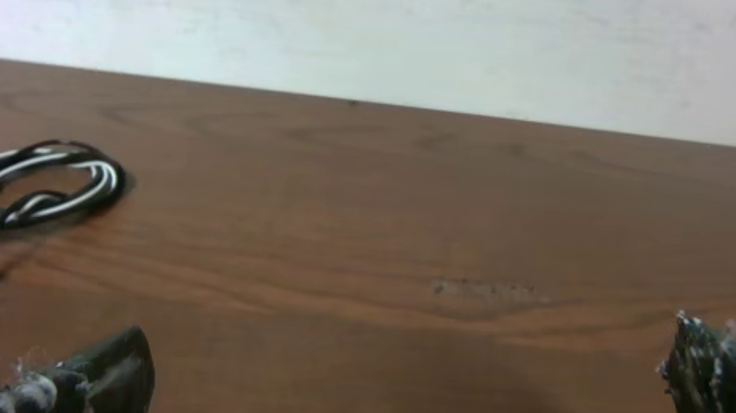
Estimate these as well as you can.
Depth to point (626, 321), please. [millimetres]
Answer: Roughly 329 millimetres.
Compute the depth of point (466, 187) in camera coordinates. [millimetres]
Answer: Roughly 457 millimetres.
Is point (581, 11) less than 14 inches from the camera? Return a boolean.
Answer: False
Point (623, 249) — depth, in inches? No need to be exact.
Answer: Roughly 15 inches.
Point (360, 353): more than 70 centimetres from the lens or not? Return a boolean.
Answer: False
